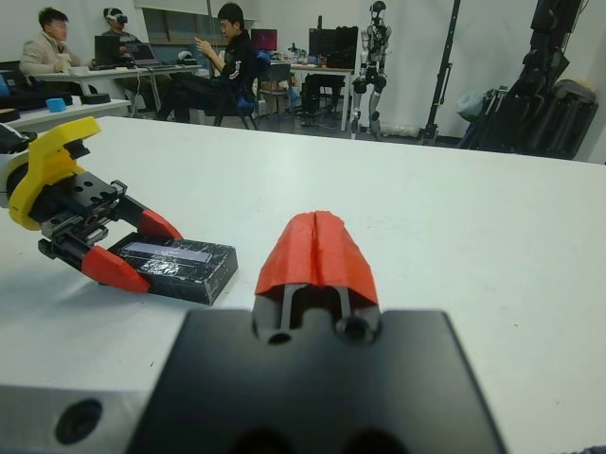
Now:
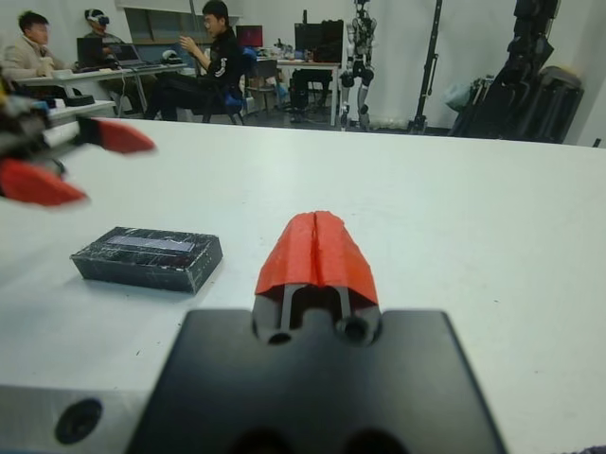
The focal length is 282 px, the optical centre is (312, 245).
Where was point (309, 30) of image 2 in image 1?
[323, 36]
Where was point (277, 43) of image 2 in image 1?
[291, 48]
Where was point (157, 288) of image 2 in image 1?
[172, 297]
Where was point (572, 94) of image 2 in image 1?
[586, 108]
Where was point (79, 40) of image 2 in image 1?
[96, 37]
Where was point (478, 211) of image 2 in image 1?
[493, 229]
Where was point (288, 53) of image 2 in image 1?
[301, 57]
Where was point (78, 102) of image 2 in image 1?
[94, 100]
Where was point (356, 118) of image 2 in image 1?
[367, 124]
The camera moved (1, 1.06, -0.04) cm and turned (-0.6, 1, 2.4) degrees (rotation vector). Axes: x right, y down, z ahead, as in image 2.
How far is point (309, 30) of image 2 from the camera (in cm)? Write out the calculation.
Match in image 1: (323, 36)
Lens distortion: small
Without the rotation = (323, 36) rotated by (0.6, -1, -2.4) degrees = (309, 31)
Shift in y = 31 - 30 = 1 px, too small to triangulate
Estimated depth: about 324.9 cm
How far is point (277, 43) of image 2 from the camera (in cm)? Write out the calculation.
Match in image 1: (291, 48)
Lens distortion: small
Without the rotation = (291, 48) rotated by (0.6, -1, -2.4) degrees = (277, 44)
Shift in y = 44 - 43 = 1 px, too small to triangulate
Estimated depth: about 375.5 cm
